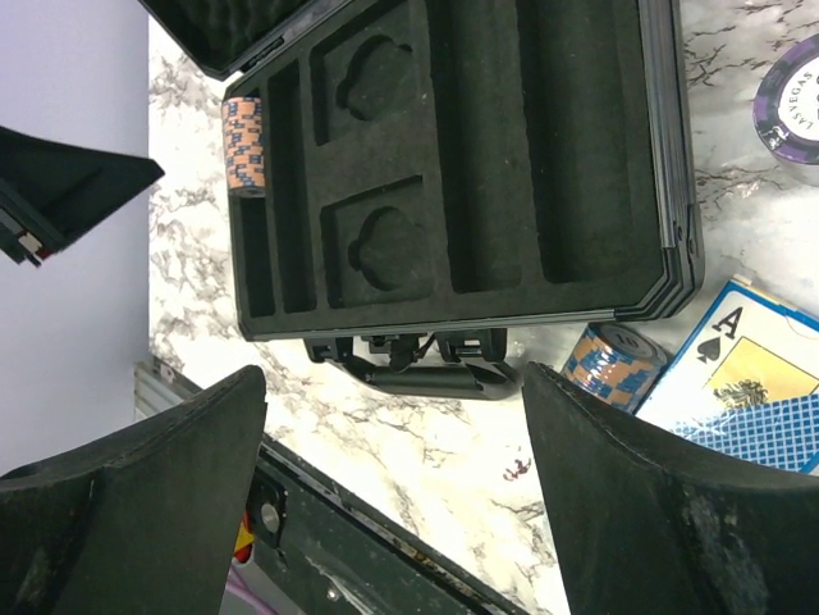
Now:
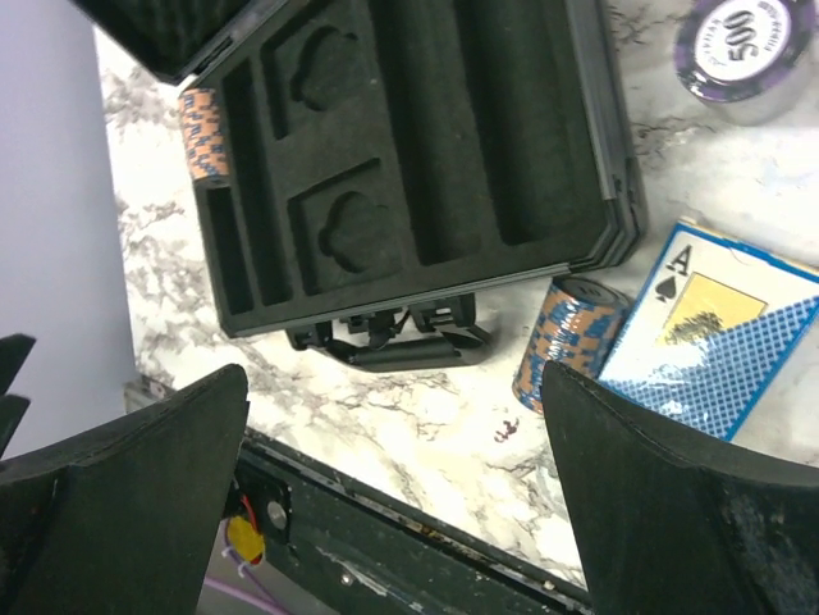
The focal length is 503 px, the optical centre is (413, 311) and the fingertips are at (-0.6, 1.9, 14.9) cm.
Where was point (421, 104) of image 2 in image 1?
[471, 124]
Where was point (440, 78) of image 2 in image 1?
[496, 100]
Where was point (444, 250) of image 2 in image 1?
[480, 279]
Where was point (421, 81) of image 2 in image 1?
[474, 101]
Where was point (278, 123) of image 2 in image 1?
[320, 129]
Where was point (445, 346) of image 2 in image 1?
[468, 378]
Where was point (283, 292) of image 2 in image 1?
[306, 301]
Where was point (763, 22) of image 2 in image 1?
out of view
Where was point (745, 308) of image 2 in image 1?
[795, 382]
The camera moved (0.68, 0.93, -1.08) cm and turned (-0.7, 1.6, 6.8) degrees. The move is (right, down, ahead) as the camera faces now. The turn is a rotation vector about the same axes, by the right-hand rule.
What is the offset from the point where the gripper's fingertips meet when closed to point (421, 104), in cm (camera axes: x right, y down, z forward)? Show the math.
In image 1: (471, 124)
Lens distortion: small
With the camera's turn undone = (471, 124) rotated by (0.7, -1.6, -6.8) degrees = (434, 113)
Parallax in x = 434 - 421 = 13 px
Pixels from centre = 434 - 413 = 21 px
Depth = (focal length * move right - pixels from centre * move ahead) / parallax = (503 * 0.68 - 21 * (-1.08)) / 13 = (342.04 - (-22.68)) / 13 = 364.72 / 13 = 28.1 cm
Right of the camera = (x - centre x) * depth / focal length = (421 - 413) * 28.1 / 503 = 0.4 cm
Down from the camera = (y - centre y) * depth / focal length = (104 - 311) * 28.1 / 503 = -11.6 cm
From the fingertips = (right, down, depth) - fingertips = (0.4, -11.6, 28.1) - (-0.6, 1.9, 14.9) = (1.0, -13.5, 13.2) cm
If I closed now, would that point be between the fingertips? no
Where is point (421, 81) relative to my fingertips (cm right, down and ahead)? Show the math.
In image 1: (474, 101)
Lens distortion: small
With the camera's turn undone = (474, 101) rotated by (0.7, -1.6, -6.8) degrees = (434, 89)
Parallax in x = 434 - 421 = 13 px
Pixels from centre = 434 - 413 = 21 px
Depth = (focal length * move right - pixels from centre * move ahead) / parallax = (503 * 0.68 - 21 * (-1.08)) / 13 = (342.04 - (-22.68)) / 13 = 364.72 / 13 = 28.1 cm
Right of the camera = (x - centre x) * depth / focal length = (421 - 413) * 28.1 / 503 = 0.4 cm
Down from the camera = (y - centre y) * depth / focal length = (81 - 311) * 28.1 / 503 = -12.8 cm
From the fingertips = (right, down, depth) - fingertips = (0.4, -12.8, 28.1) - (-0.6, 1.9, 14.9) = (1.0, -14.7, 13.2) cm
If I closed now, would that point be between the fingertips? no
